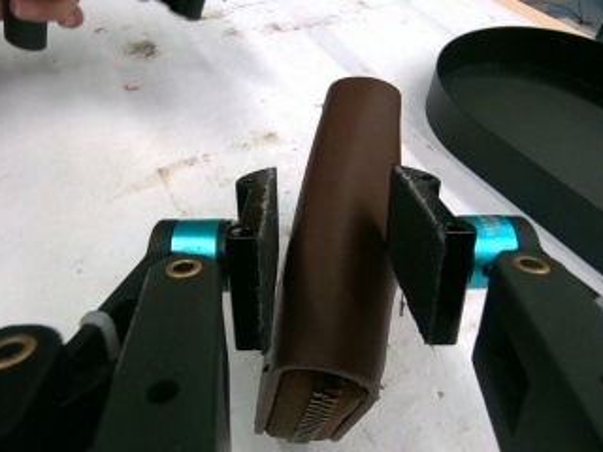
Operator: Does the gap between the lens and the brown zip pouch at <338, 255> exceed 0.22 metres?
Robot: no
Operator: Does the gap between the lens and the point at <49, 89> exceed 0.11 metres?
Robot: yes
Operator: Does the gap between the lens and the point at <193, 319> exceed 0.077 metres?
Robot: no
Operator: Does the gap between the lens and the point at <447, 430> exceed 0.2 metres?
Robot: no
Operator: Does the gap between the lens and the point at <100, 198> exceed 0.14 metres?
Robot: yes
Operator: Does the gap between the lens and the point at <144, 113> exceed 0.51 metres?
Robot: no
